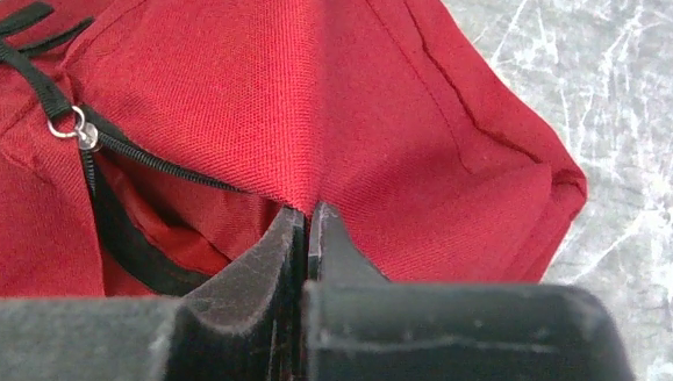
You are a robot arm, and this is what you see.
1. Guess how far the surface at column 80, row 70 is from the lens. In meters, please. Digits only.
0.213
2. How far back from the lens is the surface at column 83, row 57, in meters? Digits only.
0.215
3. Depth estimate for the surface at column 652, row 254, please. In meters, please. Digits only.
0.410
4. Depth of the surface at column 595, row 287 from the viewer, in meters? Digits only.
0.387
